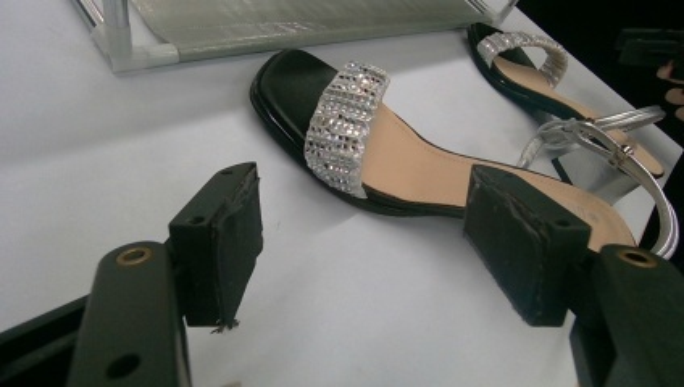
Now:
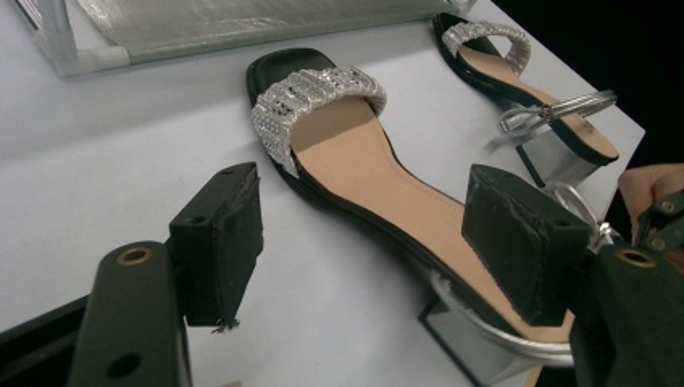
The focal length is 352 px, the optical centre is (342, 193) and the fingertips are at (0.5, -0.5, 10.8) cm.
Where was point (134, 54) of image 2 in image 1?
[183, 52]
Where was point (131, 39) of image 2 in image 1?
[181, 38]
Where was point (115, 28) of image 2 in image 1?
[166, 26]
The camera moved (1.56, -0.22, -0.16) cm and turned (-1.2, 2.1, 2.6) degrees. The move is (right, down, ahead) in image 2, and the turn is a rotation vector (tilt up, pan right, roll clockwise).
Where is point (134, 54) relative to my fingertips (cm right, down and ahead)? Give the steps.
Match in image 1: (183, 52)
Lens distortion: small
Without the rotation = (183, 52) rotated by (1.2, -2.1, -2.6) degrees = (159, 49)
Parallax in x = 159 - 134 = 25 px
Pixels from centre = 159 - 342 = -183 px
Depth = (focal length · move right - pixels from centre · move ahead) / parallax = (352 · 1.56 - (-183) · (-0.16)) / 25 = (549.12 - 29.28) / 25 = 519.84 / 25 = 20.8 cm
Right of the camera ≈ -12.4 cm
Down from the camera ≈ -8.4 cm
Offset = (right, down, depth) - fingertips = (-12.4, -8.4, 20.8) - (0.5, -0.5, 10.8) = (-12.9, -7.9, 10.0) cm
Is that point where the fingertips would close? no
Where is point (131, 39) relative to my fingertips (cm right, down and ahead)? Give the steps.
Match in image 1: (181, 38)
Lens distortion: small
Without the rotation = (181, 38) rotated by (1.2, -2.1, -2.6) degrees = (156, 34)
Parallax in x = 156 - 131 = 25 px
Pixels from centre = 156 - 342 = -186 px
Depth = (focal length · move right - pixels from centre · move ahead) / parallax = (352 · 1.56 - (-186) · (-0.16)) / 25 = (549.12 - 29.76) / 25 = 519.36 / 25 = 20.8 cm
Right of the camera ≈ -12.6 cm
Down from the camera ≈ -9.3 cm
Offset = (right, down, depth) - fingertips = (-12.6, -9.3, 20.8) - (0.5, -0.5, 10.8) = (-13.1, -8.8, 10.0) cm
Is that point where the fingertips would close? no
